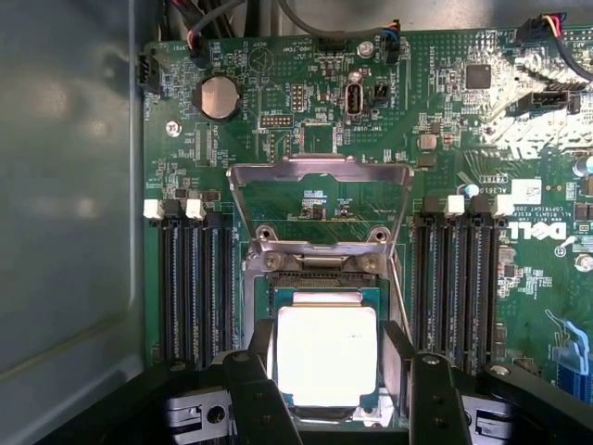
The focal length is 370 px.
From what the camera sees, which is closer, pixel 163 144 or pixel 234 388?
pixel 234 388

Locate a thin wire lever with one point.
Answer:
(402, 306)

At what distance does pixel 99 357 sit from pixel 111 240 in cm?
5.1

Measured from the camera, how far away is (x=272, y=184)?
17.8 cm

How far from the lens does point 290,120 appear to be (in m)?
0.176

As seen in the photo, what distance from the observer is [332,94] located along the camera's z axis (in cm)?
17.3

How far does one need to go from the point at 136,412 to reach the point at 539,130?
0.190m

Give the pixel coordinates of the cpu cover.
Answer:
(319, 170)

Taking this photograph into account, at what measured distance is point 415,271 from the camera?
0.171m

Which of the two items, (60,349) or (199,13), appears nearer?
(60,349)

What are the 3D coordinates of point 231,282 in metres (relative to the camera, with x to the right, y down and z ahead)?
(-0.032, 0.027, 0.180)

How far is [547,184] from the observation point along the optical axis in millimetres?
165

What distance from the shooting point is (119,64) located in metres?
0.167

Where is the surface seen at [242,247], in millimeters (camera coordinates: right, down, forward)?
(-27, 11, 181)

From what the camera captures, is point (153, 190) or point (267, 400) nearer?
point (267, 400)

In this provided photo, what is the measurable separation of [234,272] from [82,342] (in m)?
0.070

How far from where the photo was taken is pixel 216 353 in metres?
0.182

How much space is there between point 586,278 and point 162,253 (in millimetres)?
199

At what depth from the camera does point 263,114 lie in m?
0.177
